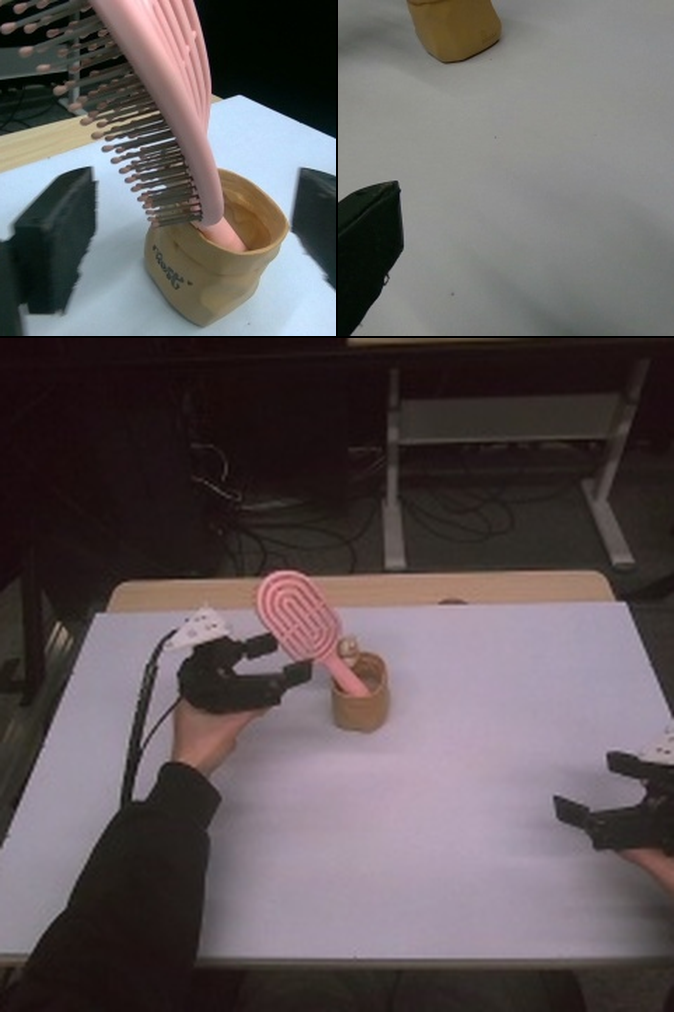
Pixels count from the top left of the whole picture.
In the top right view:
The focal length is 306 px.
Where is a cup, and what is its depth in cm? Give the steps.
Position in the image: (455, 24)
Endpoints: (415, 31), (501, 31)
Size in the image = 501 − 415 = 86 px
Real size ≈ 8.3 cm
Distance = focal length × real size ÷ size in the image = 306 × 8.3 ÷ 86 = 29.5 cm
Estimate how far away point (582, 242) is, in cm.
15.8
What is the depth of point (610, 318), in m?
0.132
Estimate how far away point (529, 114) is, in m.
0.231
